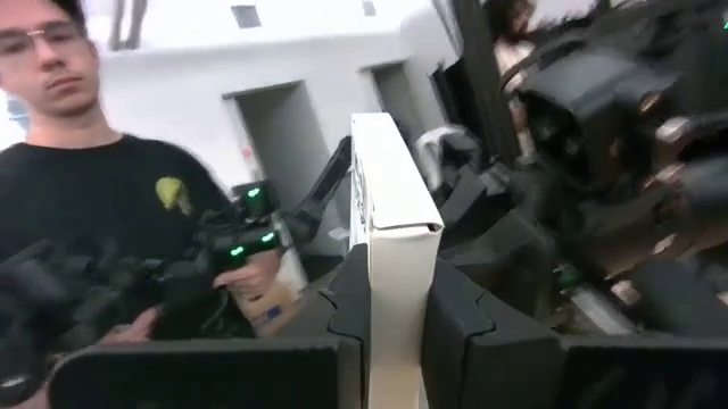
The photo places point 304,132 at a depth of 3.979 m.
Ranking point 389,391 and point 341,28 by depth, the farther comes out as point 341,28.
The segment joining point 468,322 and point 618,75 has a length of 0.133 m.
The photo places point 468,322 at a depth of 0.064 m.
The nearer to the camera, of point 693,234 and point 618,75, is point 618,75.
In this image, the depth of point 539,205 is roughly 0.183 m.
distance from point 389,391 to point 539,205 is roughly 0.129 m
